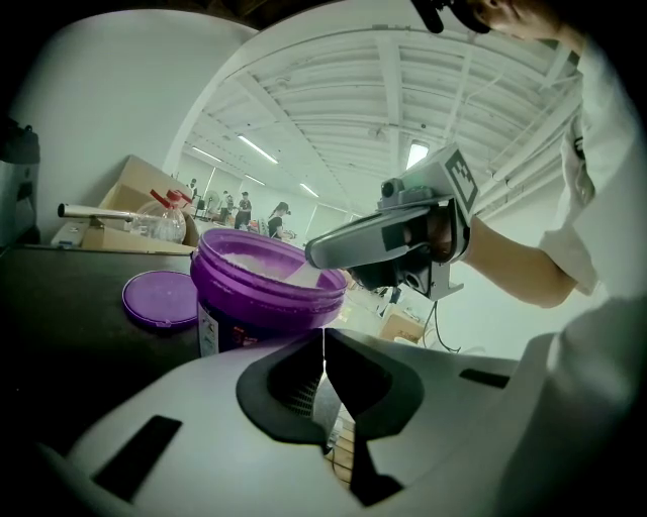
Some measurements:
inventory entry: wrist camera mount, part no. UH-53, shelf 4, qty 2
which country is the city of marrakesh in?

marrakesh is in morocco.

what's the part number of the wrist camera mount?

UH-53

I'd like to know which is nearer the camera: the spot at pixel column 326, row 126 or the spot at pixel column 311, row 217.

spot at pixel column 326, row 126

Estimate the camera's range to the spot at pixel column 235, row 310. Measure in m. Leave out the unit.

0.1

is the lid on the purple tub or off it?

the lid is off, lying on the dark surface beside the tub.

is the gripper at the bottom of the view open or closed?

mostly closed

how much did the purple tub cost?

i can't tell the price of the tub from the photo.

